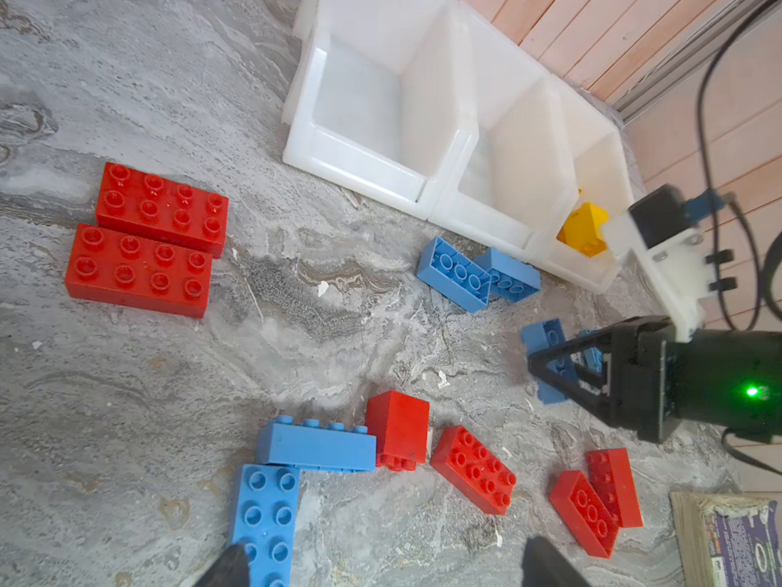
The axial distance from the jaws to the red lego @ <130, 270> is 13.5 centimetres.
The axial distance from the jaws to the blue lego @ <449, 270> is 25.8 centimetres.
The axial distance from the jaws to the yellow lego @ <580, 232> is 33.8 centimetres.
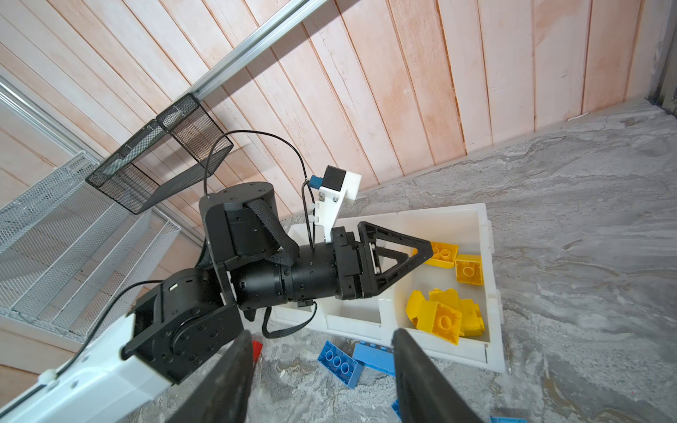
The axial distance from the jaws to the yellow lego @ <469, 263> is 20.1 centimetres.
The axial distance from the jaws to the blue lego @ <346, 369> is 14.6 centimetres.
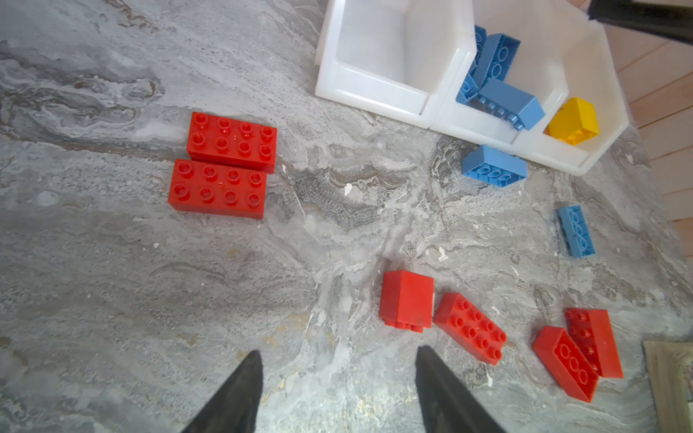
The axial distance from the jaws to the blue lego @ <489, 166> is 20.5 centimetres.
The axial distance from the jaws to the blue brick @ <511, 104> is 21.4 centimetres.
